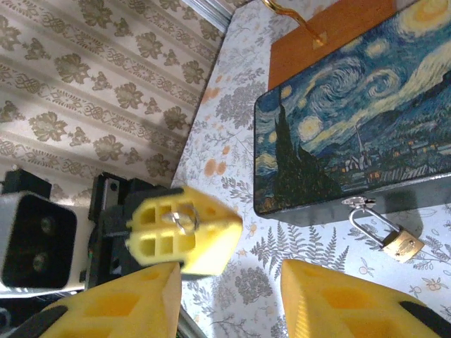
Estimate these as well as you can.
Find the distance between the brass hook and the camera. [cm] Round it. approx. 37 cm
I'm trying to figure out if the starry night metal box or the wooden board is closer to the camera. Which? the starry night metal box
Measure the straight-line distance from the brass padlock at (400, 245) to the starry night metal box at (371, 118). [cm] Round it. approx. 13 cm
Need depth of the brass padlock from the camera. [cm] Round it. approx. 26 cm
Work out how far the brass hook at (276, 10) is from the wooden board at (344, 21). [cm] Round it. approx. 12 cm
